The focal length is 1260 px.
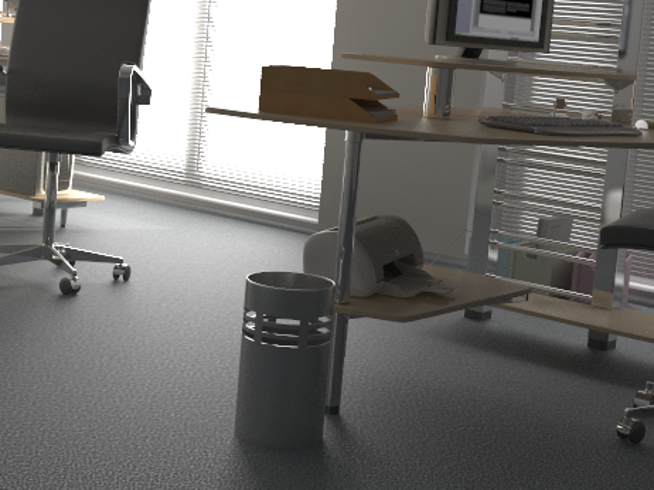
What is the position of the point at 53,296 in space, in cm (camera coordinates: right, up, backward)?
(-91, -17, -417)

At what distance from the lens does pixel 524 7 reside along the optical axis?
3.81 meters

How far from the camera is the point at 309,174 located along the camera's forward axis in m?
5.94

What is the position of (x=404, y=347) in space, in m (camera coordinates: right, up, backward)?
(0.24, -0.31, -3.90)

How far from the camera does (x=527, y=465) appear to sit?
9.57ft

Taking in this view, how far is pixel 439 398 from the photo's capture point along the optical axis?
133 inches

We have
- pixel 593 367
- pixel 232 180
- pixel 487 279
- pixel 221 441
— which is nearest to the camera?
pixel 221 441

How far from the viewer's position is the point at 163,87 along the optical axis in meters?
6.49

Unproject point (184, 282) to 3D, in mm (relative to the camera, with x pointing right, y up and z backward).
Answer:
(-516, -134, -4571)

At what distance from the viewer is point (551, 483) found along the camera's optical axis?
2809 mm

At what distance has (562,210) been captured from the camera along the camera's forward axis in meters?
5.15

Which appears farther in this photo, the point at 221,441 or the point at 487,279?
the point at 487,279

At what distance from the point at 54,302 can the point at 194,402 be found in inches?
43.4

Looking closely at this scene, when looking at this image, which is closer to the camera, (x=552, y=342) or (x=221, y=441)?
(x=221, y=441)

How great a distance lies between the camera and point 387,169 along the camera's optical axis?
559 centimetres

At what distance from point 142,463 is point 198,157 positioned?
155 inches

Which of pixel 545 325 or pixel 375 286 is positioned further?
pixel 545 325

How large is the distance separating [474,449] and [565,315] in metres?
1.03

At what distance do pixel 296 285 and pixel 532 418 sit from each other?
746 millimetres

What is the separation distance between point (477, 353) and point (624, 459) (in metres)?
0.94

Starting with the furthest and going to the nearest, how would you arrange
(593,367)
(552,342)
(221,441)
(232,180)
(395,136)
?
(232,180) > (552,342) > (593,367) > (395,136) > (221,441)

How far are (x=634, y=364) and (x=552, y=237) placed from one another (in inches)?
37.9

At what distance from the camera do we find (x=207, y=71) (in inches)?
254
